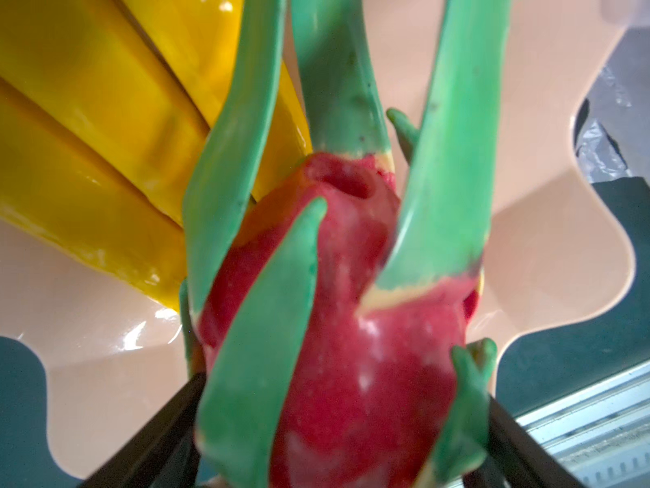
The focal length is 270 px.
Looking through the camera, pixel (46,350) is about 0.12 m away.
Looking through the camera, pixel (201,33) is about 0.08 m away.
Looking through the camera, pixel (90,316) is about 0.13 m away.
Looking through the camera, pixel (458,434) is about 0.07 m away.
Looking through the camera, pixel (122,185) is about 0.09 m away.
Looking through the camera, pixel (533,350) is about 0.20 m away.
